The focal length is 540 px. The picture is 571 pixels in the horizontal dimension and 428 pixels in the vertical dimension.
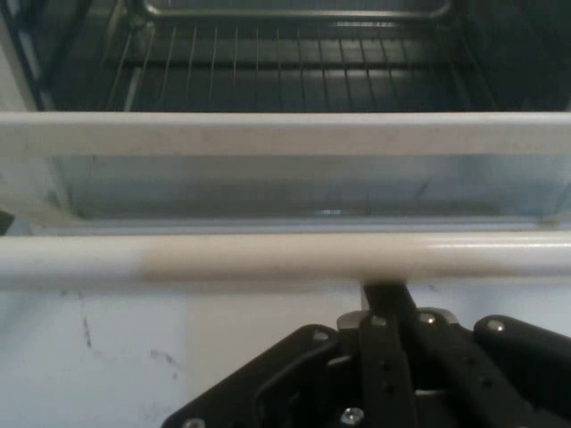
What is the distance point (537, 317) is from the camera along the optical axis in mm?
423

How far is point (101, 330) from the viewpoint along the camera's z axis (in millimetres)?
402

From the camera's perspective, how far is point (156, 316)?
412 millimetres

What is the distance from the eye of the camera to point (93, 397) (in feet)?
1.211

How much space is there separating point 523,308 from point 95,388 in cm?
32.5

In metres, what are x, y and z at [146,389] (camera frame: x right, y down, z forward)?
(-0.096, 0.121, 0.374)

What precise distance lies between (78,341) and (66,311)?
2.8cm

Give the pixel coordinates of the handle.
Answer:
(268, 257)

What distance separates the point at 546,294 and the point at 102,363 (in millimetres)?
346

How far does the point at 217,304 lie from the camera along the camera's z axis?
42.2cm

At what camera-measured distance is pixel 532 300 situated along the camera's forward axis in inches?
17.08

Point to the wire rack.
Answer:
[294,53]

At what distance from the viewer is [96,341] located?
1.299ft

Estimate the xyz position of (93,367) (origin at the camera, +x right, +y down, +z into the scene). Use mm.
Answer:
(-135, 109, 382)

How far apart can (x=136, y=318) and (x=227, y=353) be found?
0.075 m

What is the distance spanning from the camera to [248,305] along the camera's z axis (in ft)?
1.387
